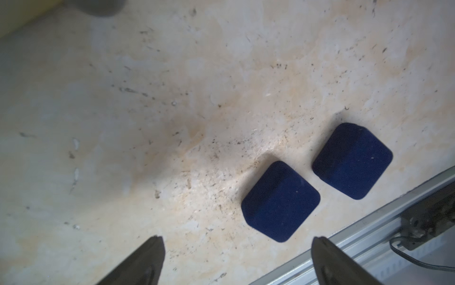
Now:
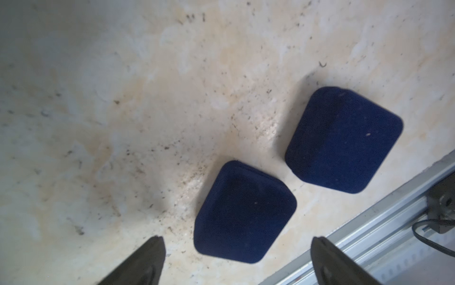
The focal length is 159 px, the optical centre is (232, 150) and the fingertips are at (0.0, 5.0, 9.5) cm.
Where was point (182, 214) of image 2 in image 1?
[232, 196]
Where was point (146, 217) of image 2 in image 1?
[207, 193]
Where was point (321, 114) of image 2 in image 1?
[345, 139]
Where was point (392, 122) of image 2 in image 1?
[386, 153]
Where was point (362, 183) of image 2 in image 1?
[363, 193]
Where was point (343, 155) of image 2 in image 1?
[355, 168]
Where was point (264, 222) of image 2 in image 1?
[298, 207]
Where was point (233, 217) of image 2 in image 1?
[280, 199]
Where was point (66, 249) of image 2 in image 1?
[141, 208]
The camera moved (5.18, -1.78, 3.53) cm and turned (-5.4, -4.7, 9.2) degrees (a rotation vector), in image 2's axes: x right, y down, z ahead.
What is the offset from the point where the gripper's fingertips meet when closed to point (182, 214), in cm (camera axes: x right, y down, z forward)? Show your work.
In image 1: (232, 196)
Lens distortion: small
Corrected for the turn = (232, 196) rotated by (5.4, 4.7, -9.2) degrees = (251, 179)
Parallax in x = 251 - 182 = 69 px
Pixels from centre = 251 - 232 = 19 px
Depth = (focal length * move right - pixels from centre * move ahead) / parallax = (159 * 5.18 - 19 * 3.53) / 69 = (823.62 - 67.07) / 69 = 756.55 / 69 = 11.0 cm
Right of the camera ≈ -3.5 cm
Down from the camera ≈ 4.1 cm
Offset = (right, down, depth) - fingertips = (-3.5, 4.1, 11.0) - (0.0, 5.0, 9.5) = (-3.5, -0.9, 1.5) cm
Is that point where the fingertips would close? no
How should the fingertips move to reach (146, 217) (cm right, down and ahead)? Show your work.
In image 1: (207, 193)
Lens distortion: small
Corrected for the turn = (207, 193) rotated by (5.4, 4.7, -9.2) degrees = (226, 179)
Parallax in x = 226 - 146 = 80 px
Pixels from centre = 226 - 232 = -6 px
Depth = (focal length * move right - pixels from centre * move ahead) / parallax = (159 * 5.18 - (-6) * 3.53) / 80 = (823.62 - (-21.18)) / 80 = 844.8 / 80 = 10.6 cm
Right of the camera ≈ -5.7 cm
Down from the camera ≈ 4.1 cm
Offset = (right, down, depth) - fingertips = (-5.7, 4.1, 10.6) - (0.0, 5.0, 9.5) = (-5.7, -0.9, 1.1) cm
Is that point where the fingertips would close? no
